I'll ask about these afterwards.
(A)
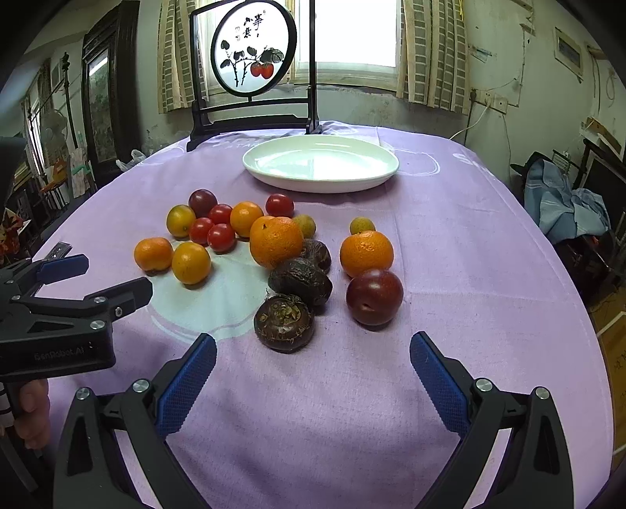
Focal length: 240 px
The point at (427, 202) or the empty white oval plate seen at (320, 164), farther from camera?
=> the empty white oval plate seen at (320, 164)
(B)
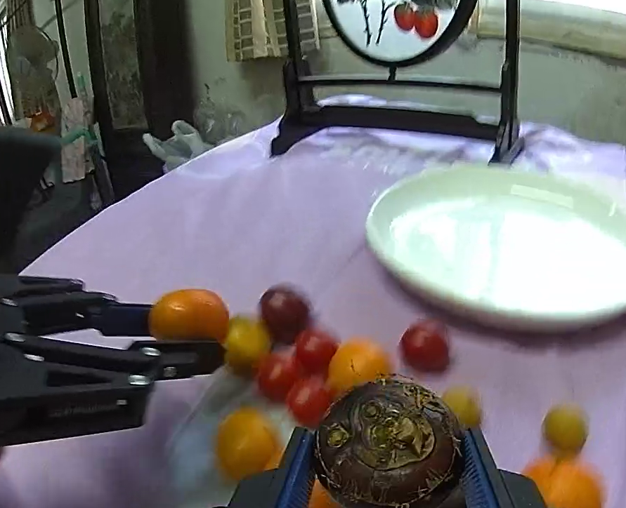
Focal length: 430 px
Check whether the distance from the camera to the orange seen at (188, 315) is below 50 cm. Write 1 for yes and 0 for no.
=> 1
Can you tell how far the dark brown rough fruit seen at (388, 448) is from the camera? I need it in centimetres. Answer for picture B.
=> Roughly 9.6 cm.
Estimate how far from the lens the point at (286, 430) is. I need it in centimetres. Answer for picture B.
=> I'd estimate 23.9 cm.
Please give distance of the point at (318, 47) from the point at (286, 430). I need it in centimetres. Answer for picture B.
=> Looks like 126.1 cm.
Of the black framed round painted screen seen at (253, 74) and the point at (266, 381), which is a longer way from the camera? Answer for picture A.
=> the black framed round painted screen seen at (253, 74)
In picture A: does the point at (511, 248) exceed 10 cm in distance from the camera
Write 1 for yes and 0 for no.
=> 1
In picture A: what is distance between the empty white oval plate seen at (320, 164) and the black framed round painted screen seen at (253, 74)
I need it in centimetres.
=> roughly 35.1 cm
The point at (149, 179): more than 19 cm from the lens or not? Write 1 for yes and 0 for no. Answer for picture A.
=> 1
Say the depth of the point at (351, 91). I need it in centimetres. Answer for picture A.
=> The camera is 92.9 cm from the point at (351, 91).
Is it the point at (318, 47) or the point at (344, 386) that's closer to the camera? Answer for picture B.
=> It looks like the point at (344, 386) is nearer.
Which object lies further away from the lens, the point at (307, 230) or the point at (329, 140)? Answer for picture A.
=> It would be the point at (329, 140).
